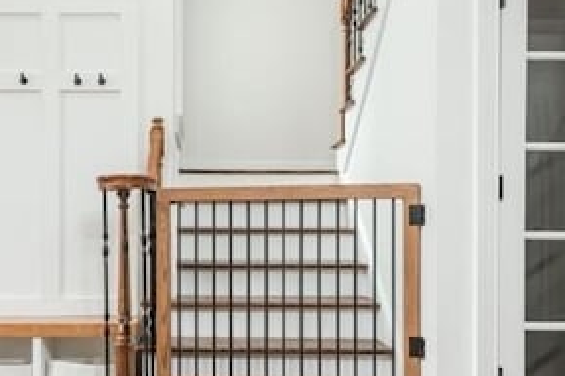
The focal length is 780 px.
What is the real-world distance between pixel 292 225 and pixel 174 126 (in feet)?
3.26

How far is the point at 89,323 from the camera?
388 centimetres

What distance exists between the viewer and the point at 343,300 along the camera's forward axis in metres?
4.27

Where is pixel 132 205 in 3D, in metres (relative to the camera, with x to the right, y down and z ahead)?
(-0.86, 0.10, 4.44)

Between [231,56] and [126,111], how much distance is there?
2.32 meters

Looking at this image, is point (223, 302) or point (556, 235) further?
point (223, 302)

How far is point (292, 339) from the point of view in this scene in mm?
4017

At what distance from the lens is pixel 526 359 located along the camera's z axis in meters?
3.33

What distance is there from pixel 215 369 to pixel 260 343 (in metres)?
0.27

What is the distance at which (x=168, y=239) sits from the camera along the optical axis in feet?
12.1

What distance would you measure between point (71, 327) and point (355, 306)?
1.44m

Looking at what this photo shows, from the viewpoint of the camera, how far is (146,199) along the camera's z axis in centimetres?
395

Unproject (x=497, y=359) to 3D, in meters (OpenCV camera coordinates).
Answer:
(0.87, 0.71, 3.30)

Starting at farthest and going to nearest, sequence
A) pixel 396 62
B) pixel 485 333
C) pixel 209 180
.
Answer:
pixel 209 180 > pixel 396 62 > pixel 485 333

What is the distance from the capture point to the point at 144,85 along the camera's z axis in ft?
14.5

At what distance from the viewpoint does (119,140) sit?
4354 millimetres

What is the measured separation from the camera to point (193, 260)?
4543 millimetres

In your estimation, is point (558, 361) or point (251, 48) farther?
point (251, 48)

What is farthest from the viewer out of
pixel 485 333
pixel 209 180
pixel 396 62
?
pixel 209 180

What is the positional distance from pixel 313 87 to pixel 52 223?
9.67 ft

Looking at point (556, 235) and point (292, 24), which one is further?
point (292, 24)

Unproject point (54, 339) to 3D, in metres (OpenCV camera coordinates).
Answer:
(-1.26, 0.84, 4.20)

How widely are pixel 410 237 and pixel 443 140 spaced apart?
17.9 inches
